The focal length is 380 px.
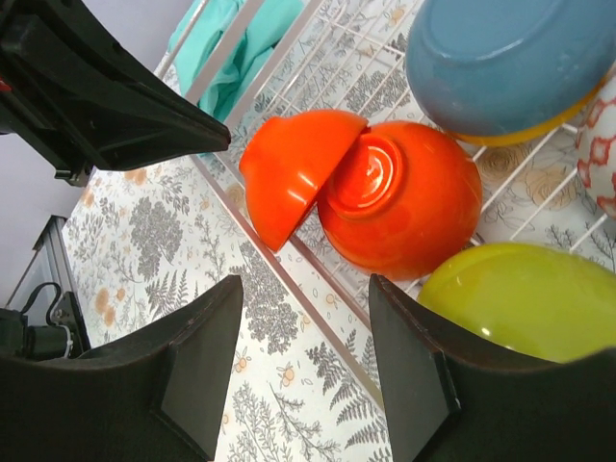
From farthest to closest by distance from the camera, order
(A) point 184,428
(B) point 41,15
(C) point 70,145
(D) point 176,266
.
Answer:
(D) point 176,266 > (C) point 70,145 > (B) point 41,15 > (A) point 184,428

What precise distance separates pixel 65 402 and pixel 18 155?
814mm

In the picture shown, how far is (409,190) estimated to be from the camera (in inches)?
8.23

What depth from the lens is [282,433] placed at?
33.4 centimetres

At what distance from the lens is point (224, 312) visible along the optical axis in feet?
0.384

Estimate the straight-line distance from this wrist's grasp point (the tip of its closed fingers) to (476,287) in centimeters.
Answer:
7.9

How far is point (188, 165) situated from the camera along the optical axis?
528mm

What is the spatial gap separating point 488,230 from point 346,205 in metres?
0.118

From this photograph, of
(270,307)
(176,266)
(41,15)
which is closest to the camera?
(41,15)

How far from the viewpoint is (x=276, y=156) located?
23.6 centimetres

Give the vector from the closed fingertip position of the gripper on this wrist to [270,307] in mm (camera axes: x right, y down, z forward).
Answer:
(-36, 53, 228)

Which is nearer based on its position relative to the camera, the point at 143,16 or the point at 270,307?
the point at 270,307

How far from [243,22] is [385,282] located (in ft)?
1.023

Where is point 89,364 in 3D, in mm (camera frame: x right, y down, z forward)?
(-37, 22, 63)

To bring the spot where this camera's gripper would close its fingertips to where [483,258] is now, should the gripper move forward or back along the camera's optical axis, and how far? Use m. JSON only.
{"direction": "forward", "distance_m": 0.034}

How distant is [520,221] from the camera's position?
26.2cm

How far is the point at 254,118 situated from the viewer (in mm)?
464

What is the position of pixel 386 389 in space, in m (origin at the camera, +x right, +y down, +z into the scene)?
(0.024, 0.048, 0.117)

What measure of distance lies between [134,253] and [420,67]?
0.486 meters

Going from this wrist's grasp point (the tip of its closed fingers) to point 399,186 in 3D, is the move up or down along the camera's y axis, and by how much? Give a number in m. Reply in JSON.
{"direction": "up", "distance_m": 0.046}

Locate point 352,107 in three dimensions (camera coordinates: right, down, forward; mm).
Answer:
(44, -127, 376)

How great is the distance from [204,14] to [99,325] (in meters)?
0.491

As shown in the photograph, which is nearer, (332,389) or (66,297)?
(332,389)

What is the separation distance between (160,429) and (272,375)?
0.302 metres

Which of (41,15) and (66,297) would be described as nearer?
(41,15)

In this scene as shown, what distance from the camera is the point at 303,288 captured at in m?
0.359

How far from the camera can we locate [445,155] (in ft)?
0.707
